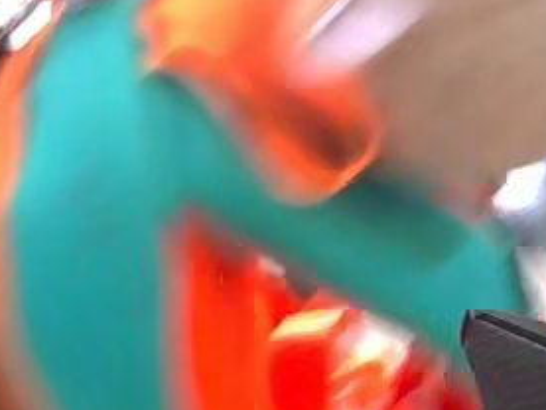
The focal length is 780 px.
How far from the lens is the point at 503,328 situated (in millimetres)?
103

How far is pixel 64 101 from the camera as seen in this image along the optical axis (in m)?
0.132

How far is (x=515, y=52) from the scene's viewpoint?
0.140 meters

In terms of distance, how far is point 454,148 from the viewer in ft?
0.465

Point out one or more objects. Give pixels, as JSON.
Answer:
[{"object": "backpack", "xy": [101, 296]}]

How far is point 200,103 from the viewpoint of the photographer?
5.15 inches

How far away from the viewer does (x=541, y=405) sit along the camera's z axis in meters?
0.089

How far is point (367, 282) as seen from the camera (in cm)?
12.9
